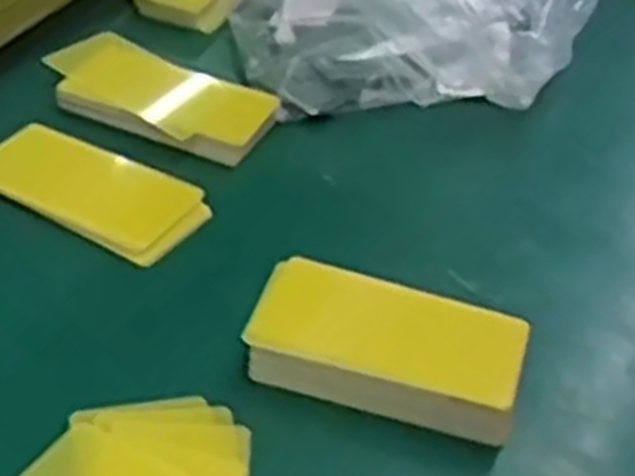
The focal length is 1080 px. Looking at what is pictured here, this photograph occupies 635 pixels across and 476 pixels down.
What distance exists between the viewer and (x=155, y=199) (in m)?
0.672

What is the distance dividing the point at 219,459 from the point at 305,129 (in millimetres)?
300

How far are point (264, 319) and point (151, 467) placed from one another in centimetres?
9.6

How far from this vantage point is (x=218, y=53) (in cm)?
84.5

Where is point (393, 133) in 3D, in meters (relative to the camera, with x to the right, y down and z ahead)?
(0.054, -0.075, 0.774)

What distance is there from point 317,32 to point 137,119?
0.170 meters

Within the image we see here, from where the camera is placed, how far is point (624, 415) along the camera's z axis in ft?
1.920

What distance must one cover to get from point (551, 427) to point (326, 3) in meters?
0.394

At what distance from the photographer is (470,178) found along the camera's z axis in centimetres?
75.2

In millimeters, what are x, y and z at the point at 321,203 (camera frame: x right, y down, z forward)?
(3, -23, 709)

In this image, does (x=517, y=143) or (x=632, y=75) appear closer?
(x=517, y=143)

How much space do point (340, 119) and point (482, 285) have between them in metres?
0.186

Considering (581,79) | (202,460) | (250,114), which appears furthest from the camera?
(581,79)

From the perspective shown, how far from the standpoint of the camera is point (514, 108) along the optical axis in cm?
79.8

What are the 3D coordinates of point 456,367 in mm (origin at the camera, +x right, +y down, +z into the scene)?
(70, 65, 551)

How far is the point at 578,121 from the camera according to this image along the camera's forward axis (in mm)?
819

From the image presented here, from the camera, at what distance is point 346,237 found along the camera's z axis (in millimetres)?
689

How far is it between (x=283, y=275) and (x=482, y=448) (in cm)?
13.8

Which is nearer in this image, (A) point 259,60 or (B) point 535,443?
(B) point 535,443

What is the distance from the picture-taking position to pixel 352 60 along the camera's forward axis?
771mm

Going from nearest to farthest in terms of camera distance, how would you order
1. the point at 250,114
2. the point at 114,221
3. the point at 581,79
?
the point at 114,221, the point at 250,114, the point at 581,79

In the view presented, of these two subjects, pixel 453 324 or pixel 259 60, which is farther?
pixel 259 60

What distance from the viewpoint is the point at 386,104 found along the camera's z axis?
791mm
